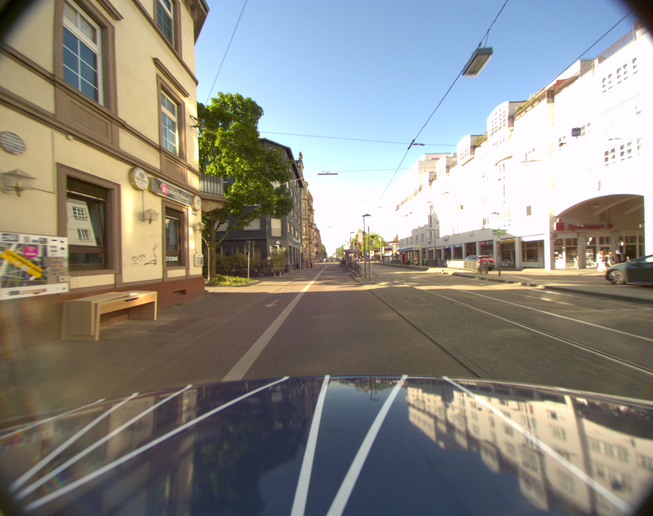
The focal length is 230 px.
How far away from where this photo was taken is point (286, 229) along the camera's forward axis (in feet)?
91.3

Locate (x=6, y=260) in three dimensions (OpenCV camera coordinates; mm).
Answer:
(-4888, 6, 3486)

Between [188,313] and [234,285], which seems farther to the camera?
[234,285]

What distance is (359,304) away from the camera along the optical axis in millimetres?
8211

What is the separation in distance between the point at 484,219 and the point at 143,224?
35444mm

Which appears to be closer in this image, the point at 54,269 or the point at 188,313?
the point at 54,269

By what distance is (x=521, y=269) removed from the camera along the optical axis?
2406 centimetres

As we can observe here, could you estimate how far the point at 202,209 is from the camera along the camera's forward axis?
9513mm

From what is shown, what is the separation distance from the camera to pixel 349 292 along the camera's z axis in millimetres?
10957

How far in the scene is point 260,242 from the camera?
2600 centimetres

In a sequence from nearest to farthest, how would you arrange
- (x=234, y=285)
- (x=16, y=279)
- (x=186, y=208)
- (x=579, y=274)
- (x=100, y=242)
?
1. (x=16, y=279)
2. (x=100, y=242)
3. (x=186, y=208)
4. (x=234, y=285)
5. (x=579, y=274)

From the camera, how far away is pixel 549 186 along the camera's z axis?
2111cm

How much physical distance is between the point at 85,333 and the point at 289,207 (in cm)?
1366

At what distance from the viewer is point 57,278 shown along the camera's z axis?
4.11m

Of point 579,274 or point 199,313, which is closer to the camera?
point 199,313

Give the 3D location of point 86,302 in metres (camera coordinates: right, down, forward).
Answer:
(-5.15, 0.88, 4.88)

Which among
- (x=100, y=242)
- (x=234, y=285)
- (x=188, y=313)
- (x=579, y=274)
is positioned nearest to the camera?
(x=100, y=242)

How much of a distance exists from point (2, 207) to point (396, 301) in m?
9.37

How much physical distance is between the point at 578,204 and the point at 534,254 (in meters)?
14.3

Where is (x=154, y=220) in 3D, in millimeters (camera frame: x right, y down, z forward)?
(-5162, -1204, 6847)

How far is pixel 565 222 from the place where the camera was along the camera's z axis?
21138mm

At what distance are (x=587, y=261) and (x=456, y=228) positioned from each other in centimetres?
1663

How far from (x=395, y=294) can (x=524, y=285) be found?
737 cm
